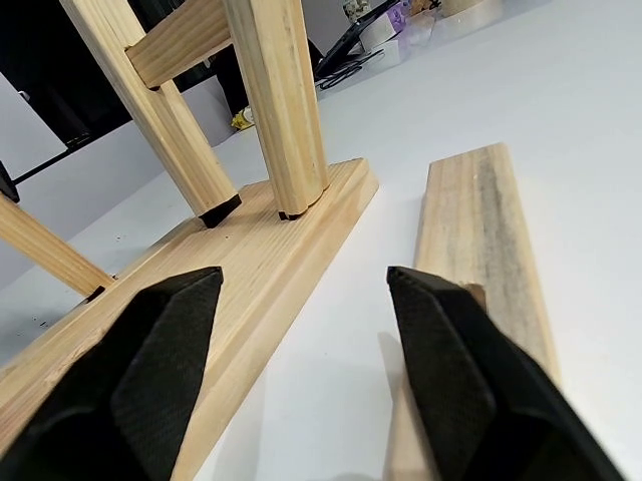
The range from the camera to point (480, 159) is 165 mm.
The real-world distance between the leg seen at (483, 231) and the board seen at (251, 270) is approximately 111 mm.
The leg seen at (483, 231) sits 125 mm from the camera.
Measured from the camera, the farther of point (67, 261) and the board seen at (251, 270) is point (67, 261).
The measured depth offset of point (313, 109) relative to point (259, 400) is 52 mm.
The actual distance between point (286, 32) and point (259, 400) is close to 177 mm.
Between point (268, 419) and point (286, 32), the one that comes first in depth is point (268, 419).
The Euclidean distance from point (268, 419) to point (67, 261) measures 224 mm.
